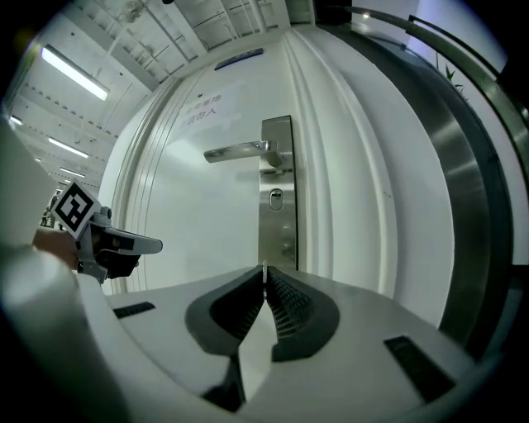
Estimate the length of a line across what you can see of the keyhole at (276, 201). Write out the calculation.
Physical size ≈ 4.1 cm
Edge pixels: (276, 188), (276, 211)
Size in the image = 211 - 188 = 23 px
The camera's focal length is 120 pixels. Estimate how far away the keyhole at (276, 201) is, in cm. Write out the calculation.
Depth = focal length × physical size / size in the image = 120 × 4.1 / 23 = 21.4 cm
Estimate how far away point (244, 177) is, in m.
0.26
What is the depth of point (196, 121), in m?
0.36
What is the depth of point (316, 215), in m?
0.19
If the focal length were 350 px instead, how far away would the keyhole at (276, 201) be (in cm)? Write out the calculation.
Depth = focal length × physical size / size in the image = 350 × 4.1 / 23 = 62.4 cm
